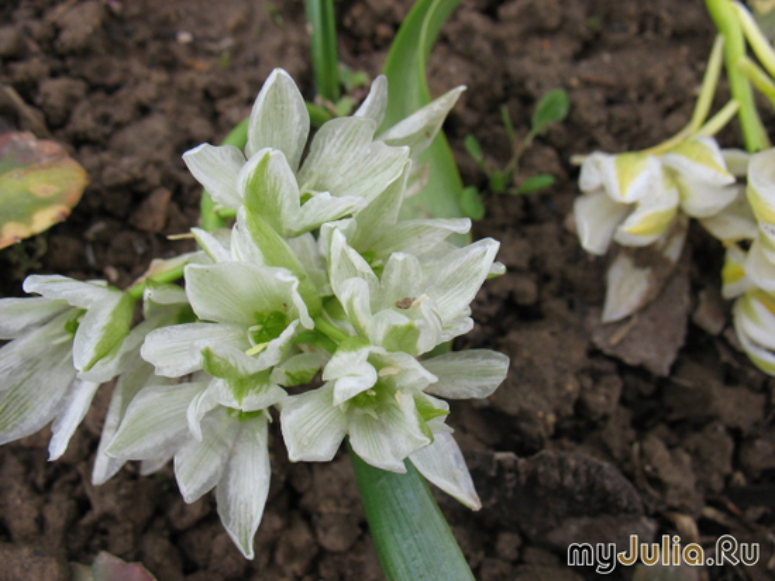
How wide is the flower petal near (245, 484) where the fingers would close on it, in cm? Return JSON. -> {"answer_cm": 0.9}
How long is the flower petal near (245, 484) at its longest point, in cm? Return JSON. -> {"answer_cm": 2.4}
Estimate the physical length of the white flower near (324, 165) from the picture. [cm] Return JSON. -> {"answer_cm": 4.2}
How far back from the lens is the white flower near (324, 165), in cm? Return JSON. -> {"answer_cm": 17.1}
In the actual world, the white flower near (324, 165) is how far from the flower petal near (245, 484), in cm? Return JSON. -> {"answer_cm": 5.7}
